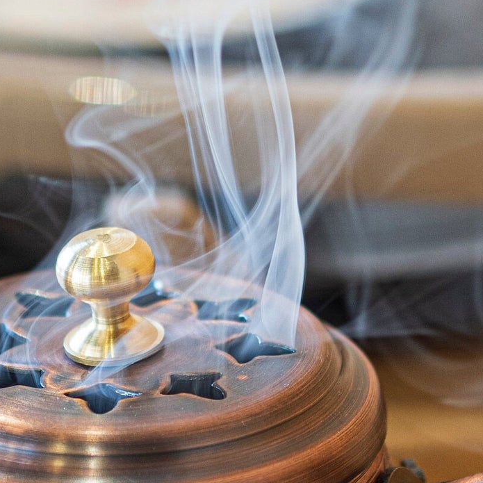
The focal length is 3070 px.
estimated depth of the brass knob finial	14.7 inches.
longest side of the brass knob finial	0.7 inches.
the brass knob finial grasp width	0.4 inches.
